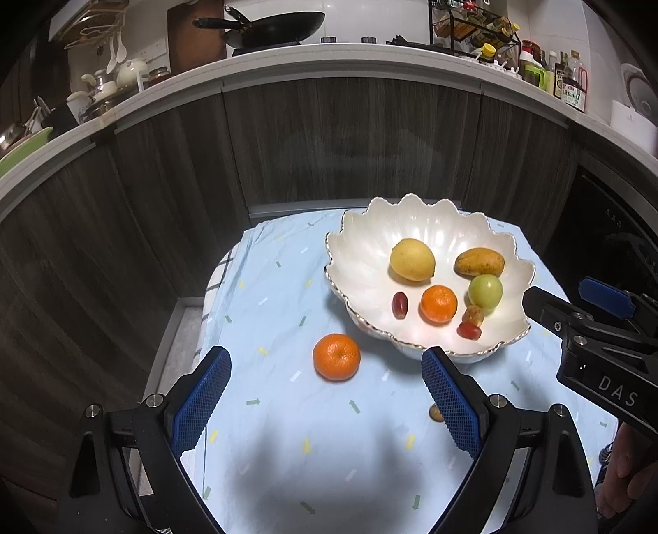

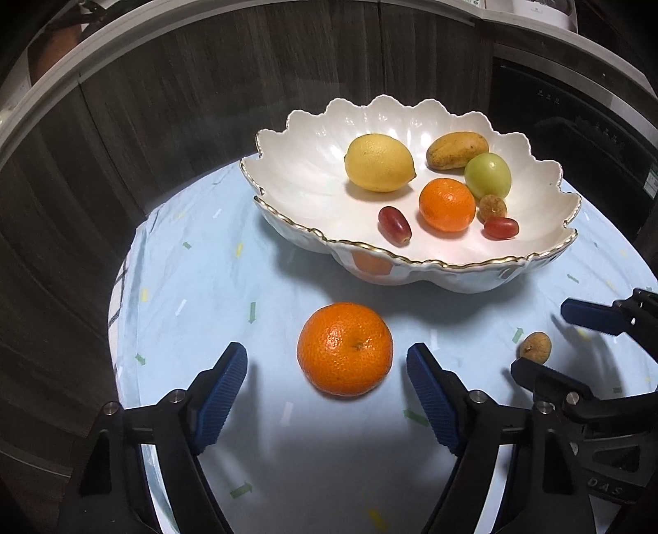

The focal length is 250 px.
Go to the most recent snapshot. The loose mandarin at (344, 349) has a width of 1.8 inches.
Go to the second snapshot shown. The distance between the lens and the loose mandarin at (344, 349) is 4.2 inches.
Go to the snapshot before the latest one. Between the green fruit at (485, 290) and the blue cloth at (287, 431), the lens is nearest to the blue cloth.
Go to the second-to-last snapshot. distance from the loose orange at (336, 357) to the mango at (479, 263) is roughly 9.3 inches
